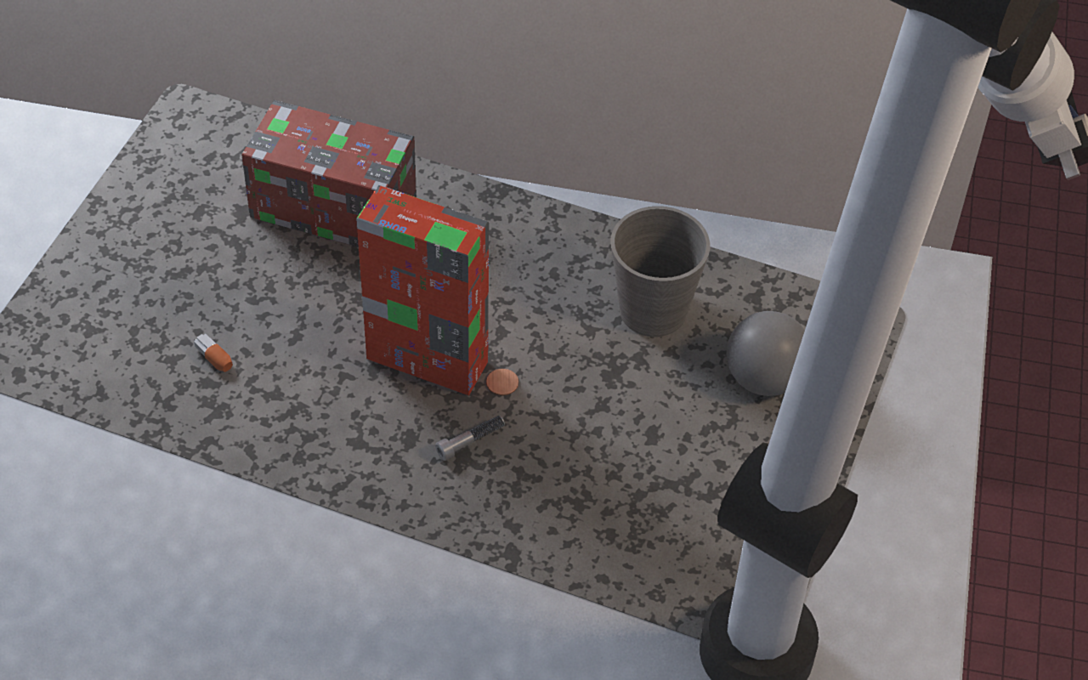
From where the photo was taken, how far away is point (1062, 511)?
2.517 m

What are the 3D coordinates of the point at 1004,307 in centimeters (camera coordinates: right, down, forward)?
(62.4, -4.4, 272.2)

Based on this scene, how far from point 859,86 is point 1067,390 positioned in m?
0.783

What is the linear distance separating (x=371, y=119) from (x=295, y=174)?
0.579 meters

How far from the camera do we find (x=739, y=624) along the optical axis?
138.5 centimetres

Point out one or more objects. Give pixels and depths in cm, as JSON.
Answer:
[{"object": "box", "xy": [424, 288], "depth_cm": 150.2}, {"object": "ball", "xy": [764, 352], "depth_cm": 154.3}]

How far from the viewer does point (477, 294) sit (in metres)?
1.508

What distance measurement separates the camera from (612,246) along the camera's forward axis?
1573 mm

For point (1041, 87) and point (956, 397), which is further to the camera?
point (956, 397)

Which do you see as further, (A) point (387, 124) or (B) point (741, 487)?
(A) point (387, 124)

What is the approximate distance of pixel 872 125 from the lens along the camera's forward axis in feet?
3.615

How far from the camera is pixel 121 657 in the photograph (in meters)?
1.431

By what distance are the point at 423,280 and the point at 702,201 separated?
760 millimetres

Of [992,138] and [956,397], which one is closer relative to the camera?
[956,397]

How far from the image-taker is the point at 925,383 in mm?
1604

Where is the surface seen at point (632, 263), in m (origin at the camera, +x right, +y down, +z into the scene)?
(0.072, -0.062, 1.630)

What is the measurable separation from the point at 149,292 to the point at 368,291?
0.712 feet

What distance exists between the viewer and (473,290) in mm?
1493
